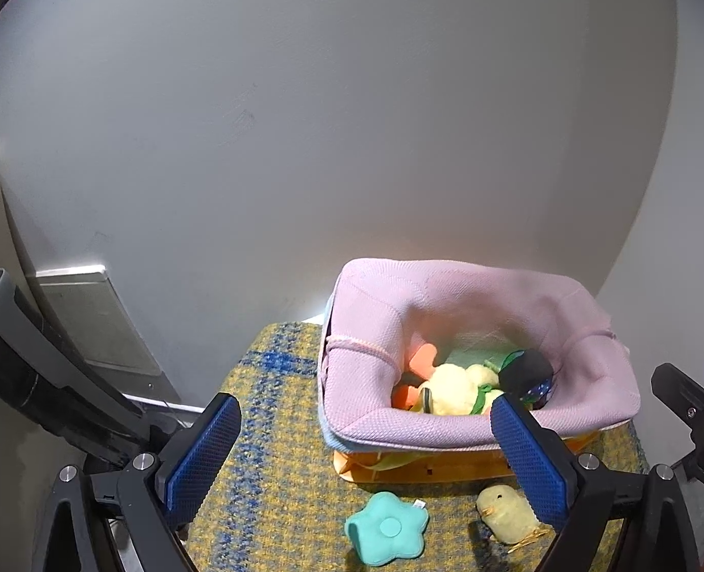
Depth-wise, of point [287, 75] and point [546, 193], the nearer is point [287, 75].
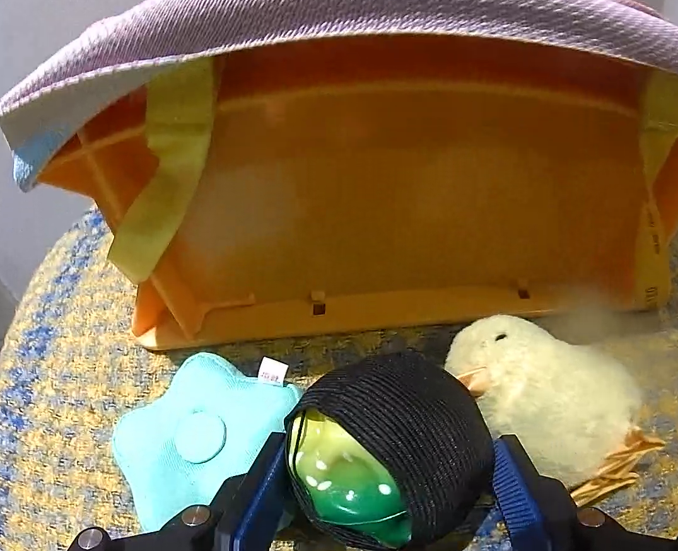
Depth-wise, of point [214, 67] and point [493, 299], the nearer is point [214, 67].
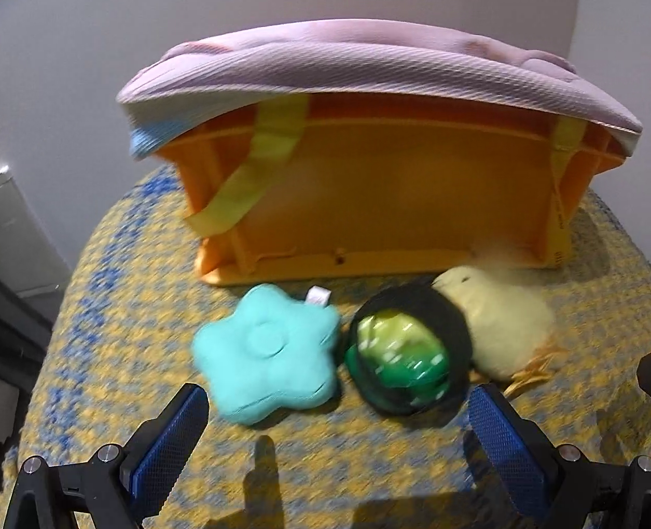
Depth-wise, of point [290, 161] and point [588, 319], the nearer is point [290, 161].
